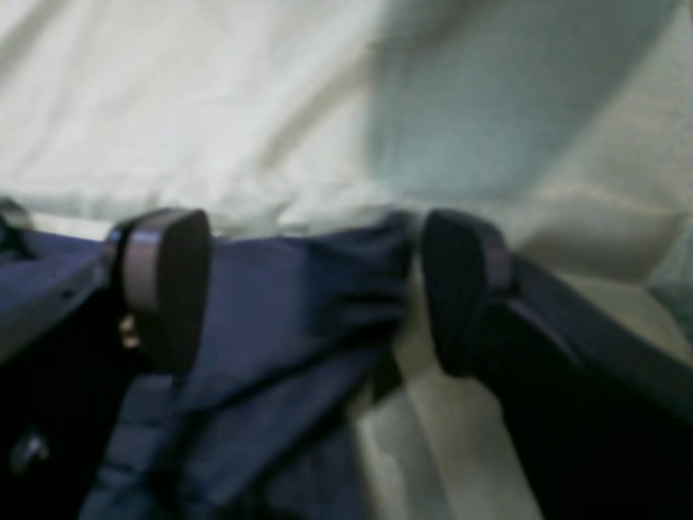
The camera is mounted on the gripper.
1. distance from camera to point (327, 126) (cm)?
Approx. 18.1cm
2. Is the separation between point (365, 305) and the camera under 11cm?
No
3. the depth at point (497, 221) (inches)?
Approx. 6.3in
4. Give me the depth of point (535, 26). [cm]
Approx. 17.2cm
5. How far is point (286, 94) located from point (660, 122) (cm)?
Approx. 15.1cm
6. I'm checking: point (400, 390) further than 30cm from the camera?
No
